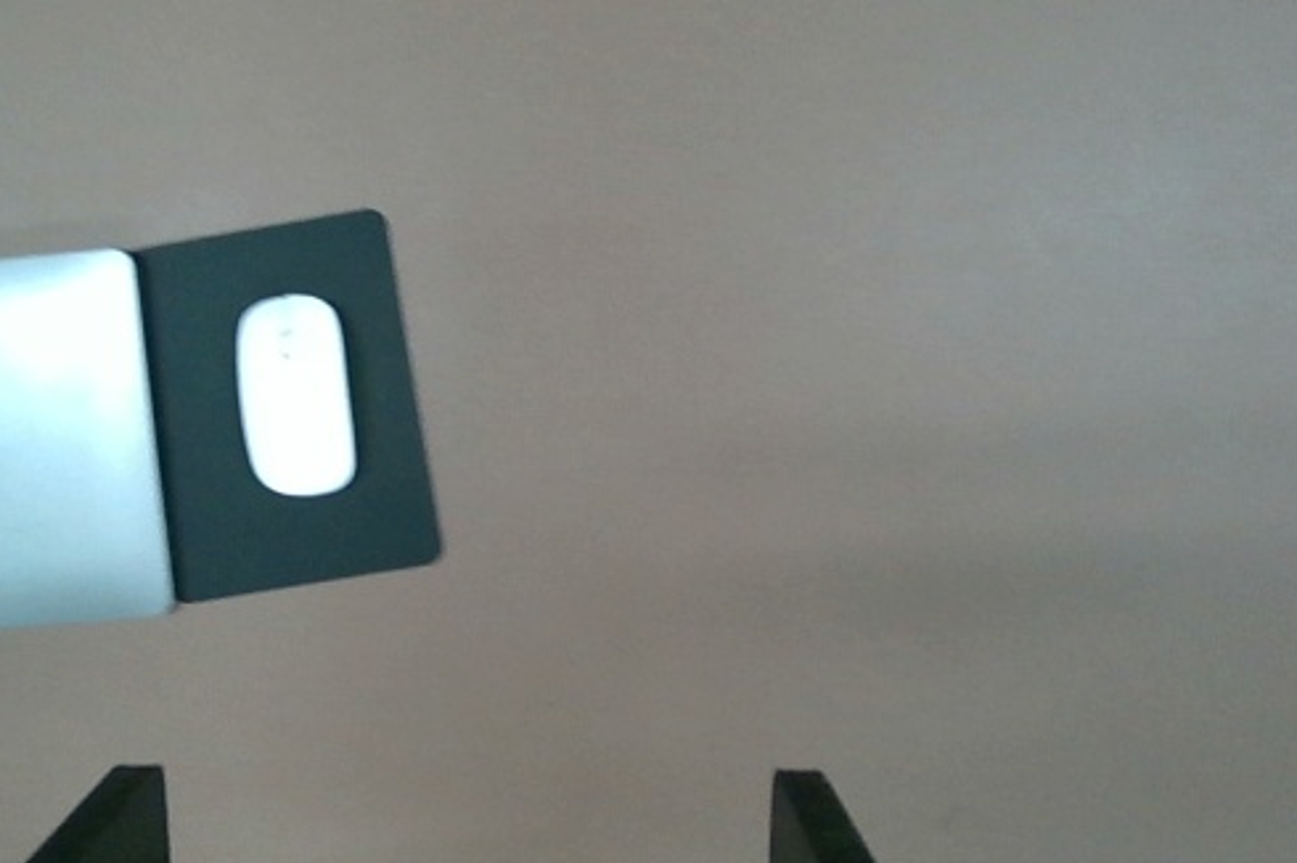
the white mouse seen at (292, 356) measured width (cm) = 6.3
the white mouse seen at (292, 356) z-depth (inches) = 23.0
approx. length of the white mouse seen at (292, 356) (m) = 0.117
